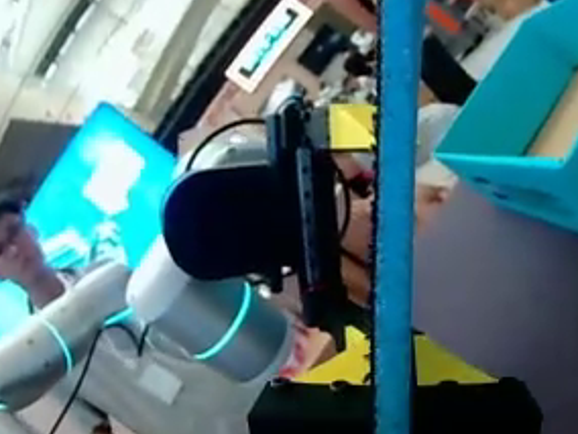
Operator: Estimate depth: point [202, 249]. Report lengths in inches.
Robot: roughly 10.0 in
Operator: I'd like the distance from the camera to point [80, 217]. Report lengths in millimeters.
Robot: roughly 1465 mm
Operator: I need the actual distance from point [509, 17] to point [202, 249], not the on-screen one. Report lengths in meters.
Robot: roughly 4.983 m
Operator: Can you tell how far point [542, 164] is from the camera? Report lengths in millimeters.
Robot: roughly 308 mm
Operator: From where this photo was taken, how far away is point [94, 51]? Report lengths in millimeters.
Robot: roughly 5613 mm
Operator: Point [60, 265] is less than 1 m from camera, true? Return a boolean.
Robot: false
